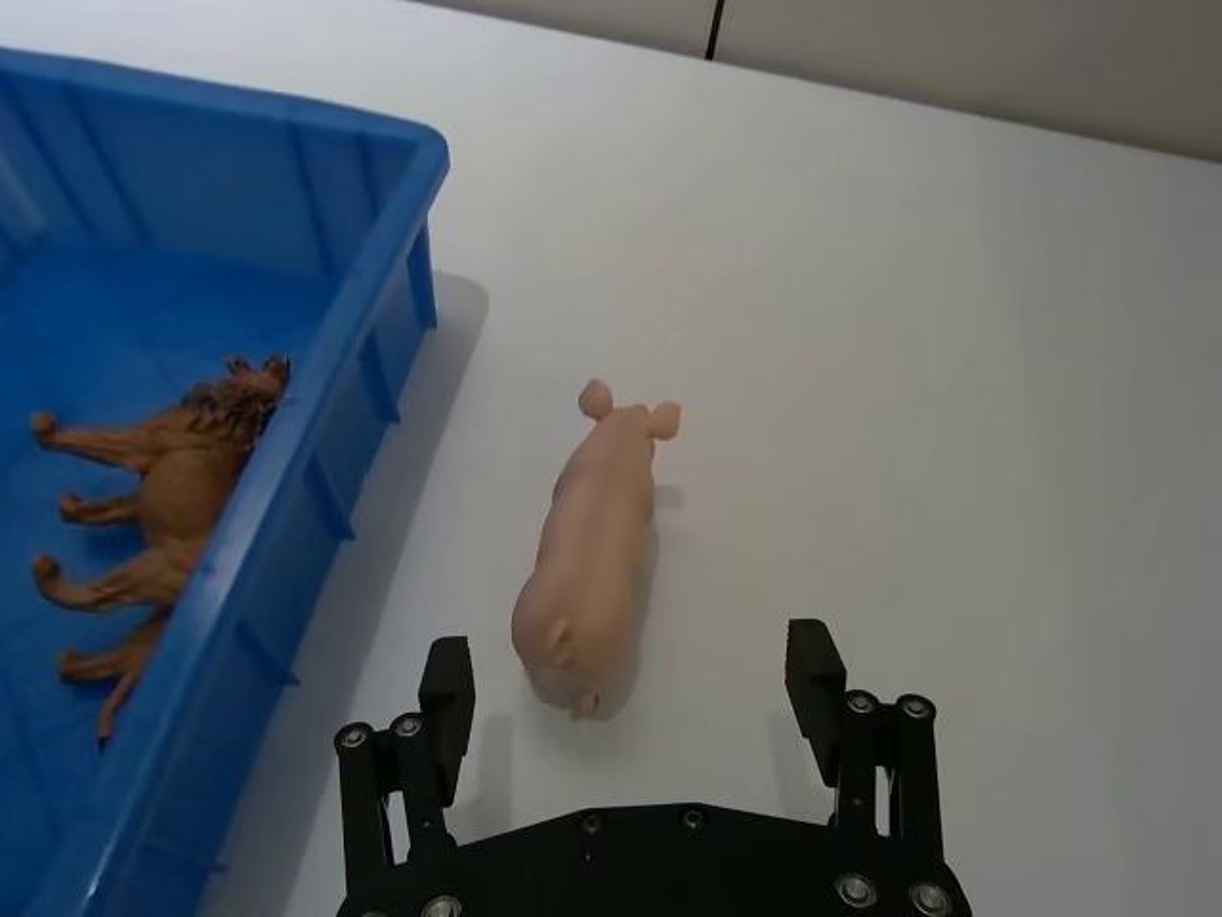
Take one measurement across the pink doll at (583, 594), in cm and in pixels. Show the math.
Real size ≈ 8.9 cm
Endpoints: (553, 703), (637, 405)
Size in pixels = √((637 - 553)² + (703 - 405)²) = 310 px
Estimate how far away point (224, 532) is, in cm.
15.8
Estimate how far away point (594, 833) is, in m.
0.11
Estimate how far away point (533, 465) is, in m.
0.26
